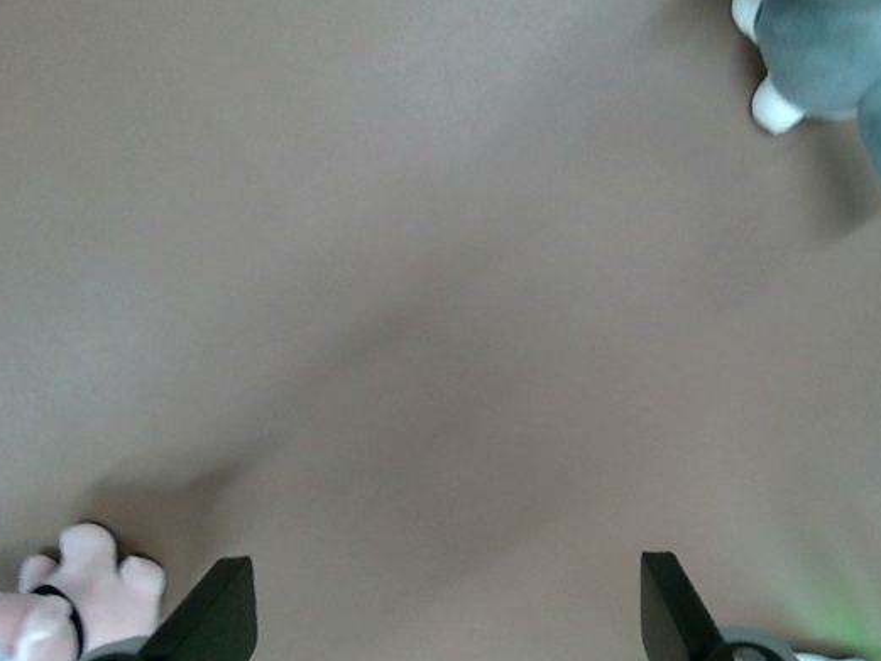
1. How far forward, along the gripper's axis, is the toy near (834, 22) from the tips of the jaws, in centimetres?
~26 cm.
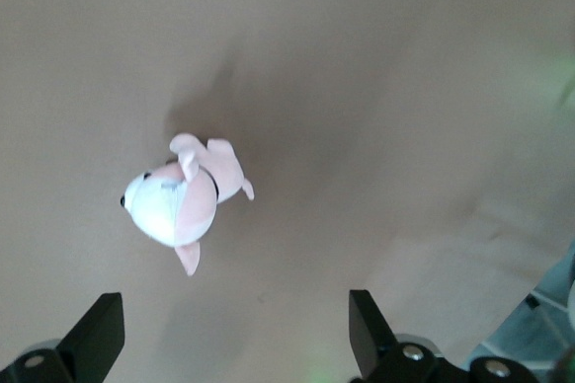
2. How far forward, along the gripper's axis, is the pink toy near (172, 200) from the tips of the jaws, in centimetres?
~28 cm.
